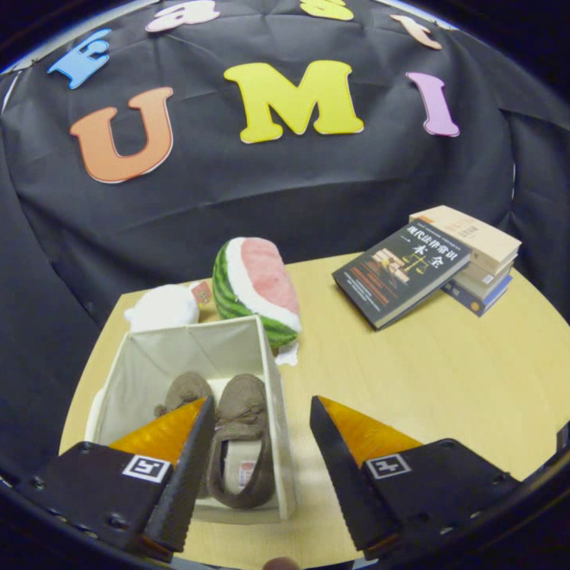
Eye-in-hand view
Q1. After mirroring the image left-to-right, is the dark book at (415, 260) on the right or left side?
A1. Left

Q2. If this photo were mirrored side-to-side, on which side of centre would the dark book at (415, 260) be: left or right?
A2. Left

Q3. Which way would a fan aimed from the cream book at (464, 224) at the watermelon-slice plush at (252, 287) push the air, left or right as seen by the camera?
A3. Left

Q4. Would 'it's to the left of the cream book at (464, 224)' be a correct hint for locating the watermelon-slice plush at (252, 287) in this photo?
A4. Yes

